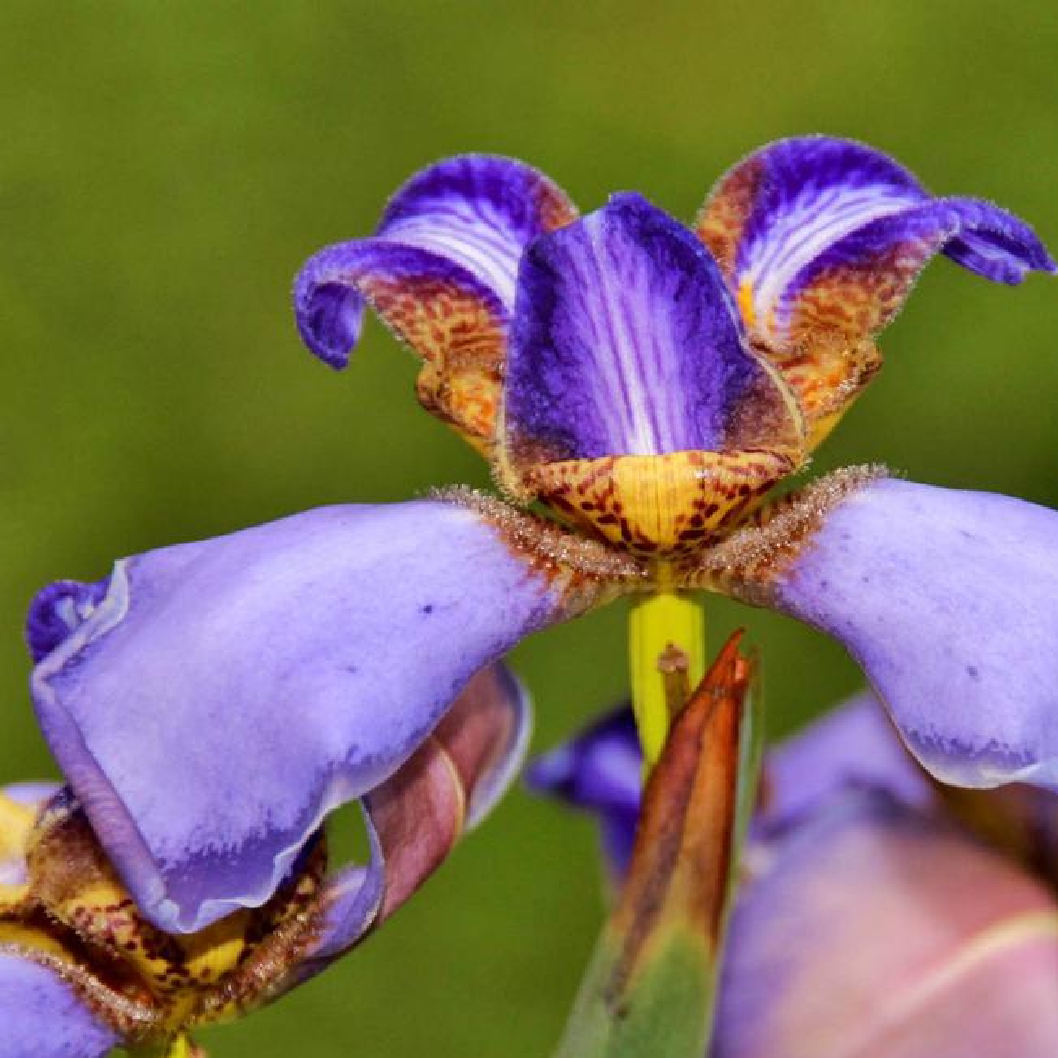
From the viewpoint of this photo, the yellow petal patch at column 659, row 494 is 0.218 metres away.
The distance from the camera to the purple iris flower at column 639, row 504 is 0.218 metres.
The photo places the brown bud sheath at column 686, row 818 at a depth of 0.213 metres.
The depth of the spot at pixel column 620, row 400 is 0.220 metres.
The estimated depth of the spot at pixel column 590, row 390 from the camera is 0.220 metres.
